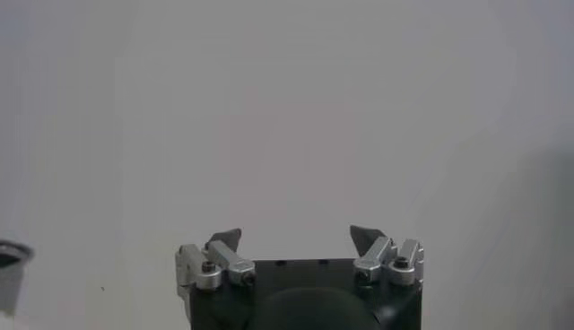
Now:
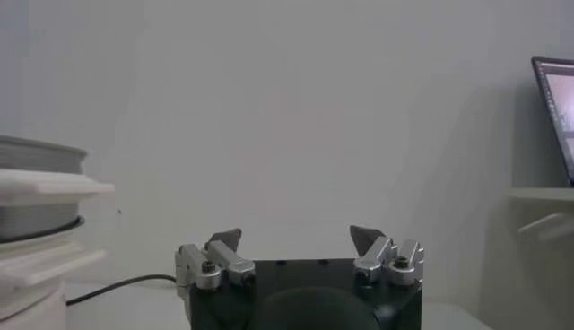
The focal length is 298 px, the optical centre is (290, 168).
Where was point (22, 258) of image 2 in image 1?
out of view
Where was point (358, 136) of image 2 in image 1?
[381, 204]
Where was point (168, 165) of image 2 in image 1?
[159, 234]
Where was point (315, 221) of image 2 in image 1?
hidden
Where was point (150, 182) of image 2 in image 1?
[138, 253]
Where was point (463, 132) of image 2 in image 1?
[513, 200]
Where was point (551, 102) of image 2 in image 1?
out of view
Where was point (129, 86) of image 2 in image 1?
[123, 144]
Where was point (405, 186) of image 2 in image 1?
[441, 266]
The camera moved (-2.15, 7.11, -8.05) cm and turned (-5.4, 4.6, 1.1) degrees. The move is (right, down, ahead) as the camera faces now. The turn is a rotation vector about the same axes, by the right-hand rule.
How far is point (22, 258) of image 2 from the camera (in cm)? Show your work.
Match in image 1: out of view, so can't triangulate
Depth ≈ 21.7 cm
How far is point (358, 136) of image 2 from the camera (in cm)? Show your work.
Match in image 1: (381, 204)
Lens distortion: small
Without the rotation = (381, 204) rotated by (5.4, -4.6, -1.1) degrees = (355, 174)
Shift in y = 174 − 136 = 38 px
Pixels from centre = 174 − 168 = 6 px
Depth = (focal length × move down − pixels from centre × move ahead) / shift = (298 × 7.11 − 6 × (-8.05)) / 38 = (2118.78 − (-48.3)) / 38 = 2167.08 / 38 = 57.0 cm
